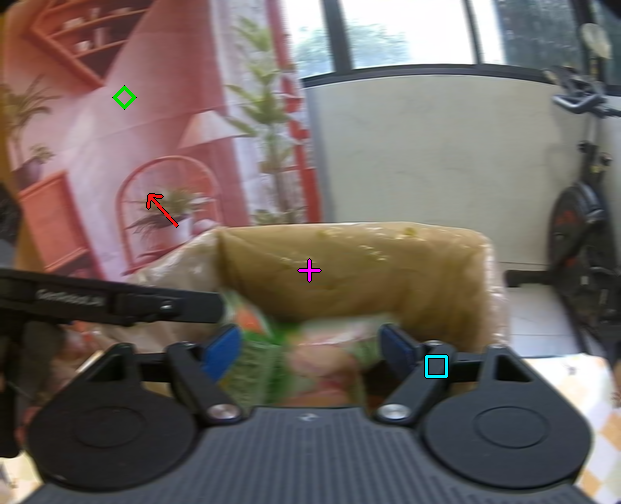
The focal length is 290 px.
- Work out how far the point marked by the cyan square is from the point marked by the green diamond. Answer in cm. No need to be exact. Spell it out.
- one hundred ten centimetres
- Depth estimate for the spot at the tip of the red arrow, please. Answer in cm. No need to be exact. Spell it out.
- ninety centimetres
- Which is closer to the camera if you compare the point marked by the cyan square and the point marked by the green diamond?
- the point marked by the cyan square
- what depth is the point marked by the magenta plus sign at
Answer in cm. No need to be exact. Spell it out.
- twenty-nine centimetres
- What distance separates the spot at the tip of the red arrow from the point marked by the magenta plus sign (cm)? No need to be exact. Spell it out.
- eighty-six centimetres
